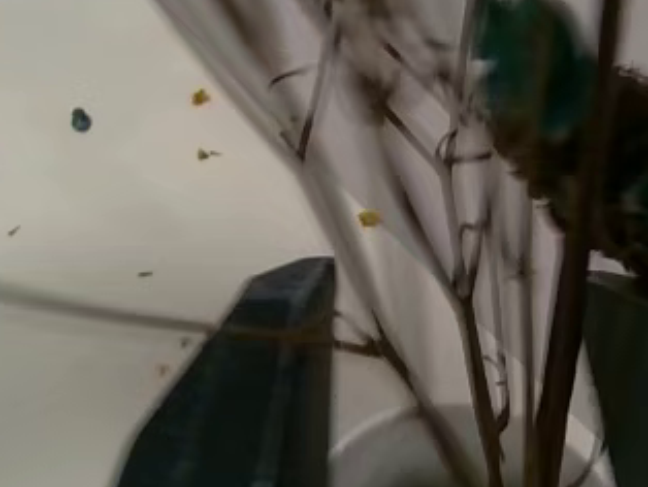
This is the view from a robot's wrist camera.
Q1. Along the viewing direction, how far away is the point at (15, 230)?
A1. 41.1 centimeters

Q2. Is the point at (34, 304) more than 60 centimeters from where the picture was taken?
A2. nope

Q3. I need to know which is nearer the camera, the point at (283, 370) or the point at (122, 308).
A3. the point at (283, 370)

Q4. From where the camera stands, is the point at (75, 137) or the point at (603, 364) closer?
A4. the point at (603, 364)

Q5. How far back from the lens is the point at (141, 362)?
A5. 34.1 centimeters

